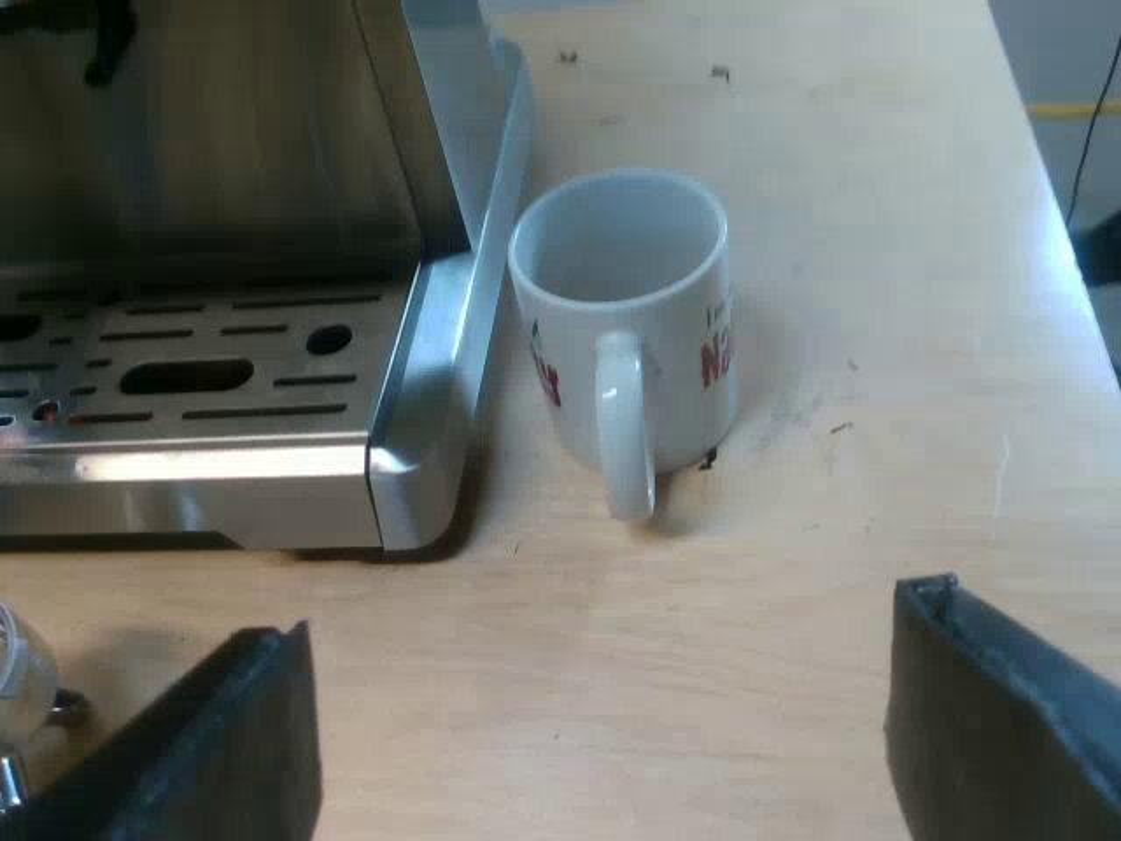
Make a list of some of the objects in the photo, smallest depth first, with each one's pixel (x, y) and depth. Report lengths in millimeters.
white mug: [620, 277]; 450 mm
silver espresso machine: [253, 251]; 482 mm

